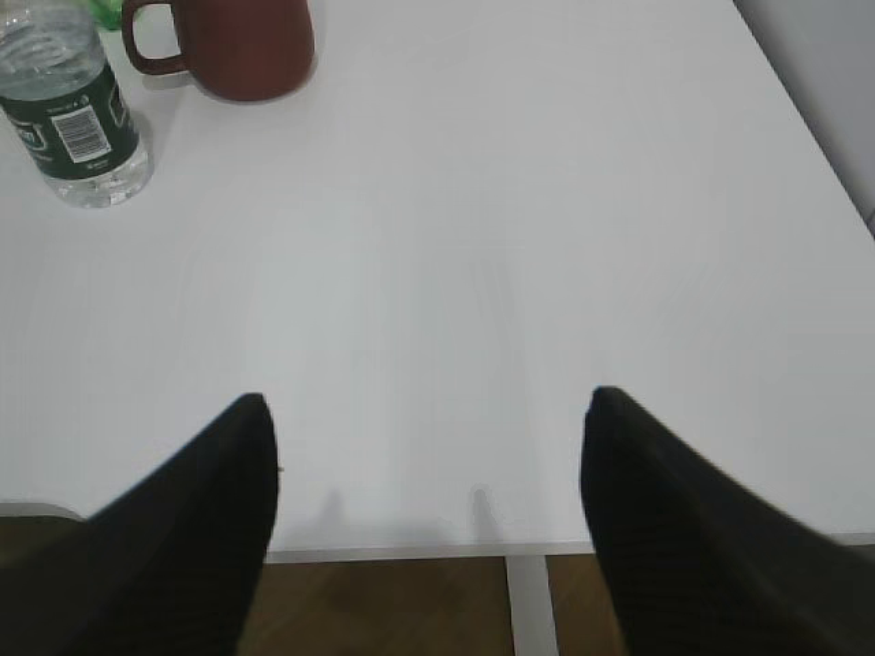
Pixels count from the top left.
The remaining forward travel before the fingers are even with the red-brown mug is 12.3 in.
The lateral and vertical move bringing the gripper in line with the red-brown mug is 3.9 in left and 1.8 in up.
